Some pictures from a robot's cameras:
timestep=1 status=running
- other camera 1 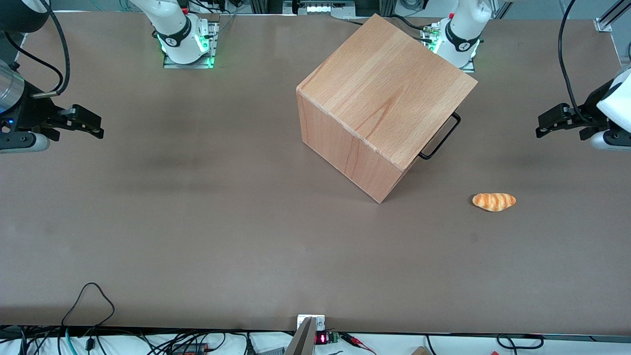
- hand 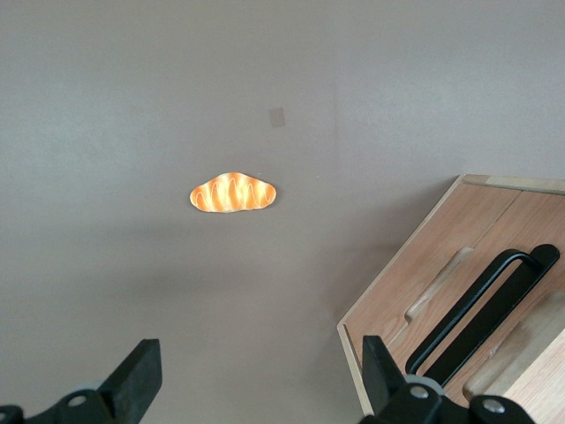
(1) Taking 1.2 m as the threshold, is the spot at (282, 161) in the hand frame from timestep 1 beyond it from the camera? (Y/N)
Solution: N
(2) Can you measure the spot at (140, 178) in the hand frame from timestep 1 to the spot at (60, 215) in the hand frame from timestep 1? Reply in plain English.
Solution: Straight line: 0.152 m.
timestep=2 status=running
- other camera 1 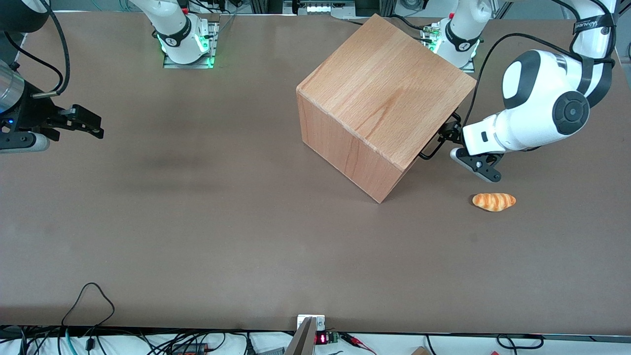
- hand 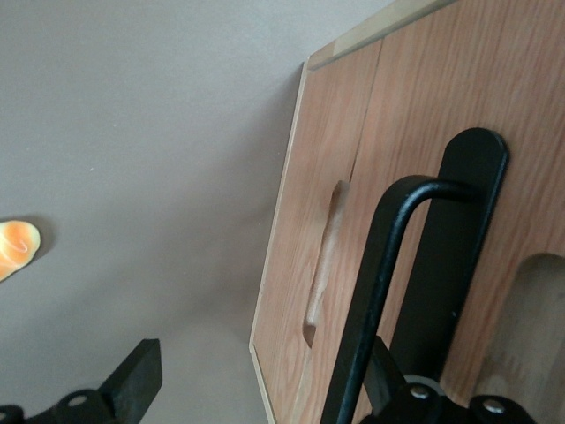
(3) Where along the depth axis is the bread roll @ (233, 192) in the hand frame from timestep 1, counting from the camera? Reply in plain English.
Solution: It's 0.540 m away.
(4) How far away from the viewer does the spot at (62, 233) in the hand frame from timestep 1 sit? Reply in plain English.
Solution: 0.576 m or so.
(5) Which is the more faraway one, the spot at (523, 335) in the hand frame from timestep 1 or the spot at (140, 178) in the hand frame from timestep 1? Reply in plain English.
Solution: My answer is the spot at (140, 178) in the hand frame from timestep 1.
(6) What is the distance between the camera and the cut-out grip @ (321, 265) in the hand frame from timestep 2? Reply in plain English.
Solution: Somewhere near 0.245 m.
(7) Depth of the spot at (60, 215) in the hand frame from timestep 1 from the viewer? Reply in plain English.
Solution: Around 0.571 m.
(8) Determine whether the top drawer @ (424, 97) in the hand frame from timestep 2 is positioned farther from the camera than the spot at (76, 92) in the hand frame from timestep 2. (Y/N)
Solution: N
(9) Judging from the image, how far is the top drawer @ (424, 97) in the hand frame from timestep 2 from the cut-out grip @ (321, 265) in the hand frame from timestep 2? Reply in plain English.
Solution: They're about 0.130 m apart.
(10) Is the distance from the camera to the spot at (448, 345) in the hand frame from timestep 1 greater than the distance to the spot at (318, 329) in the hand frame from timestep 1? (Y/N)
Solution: N
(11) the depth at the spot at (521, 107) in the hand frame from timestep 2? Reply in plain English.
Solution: Around 0.114 m.
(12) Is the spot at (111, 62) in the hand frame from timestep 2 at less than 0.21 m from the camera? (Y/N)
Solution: N
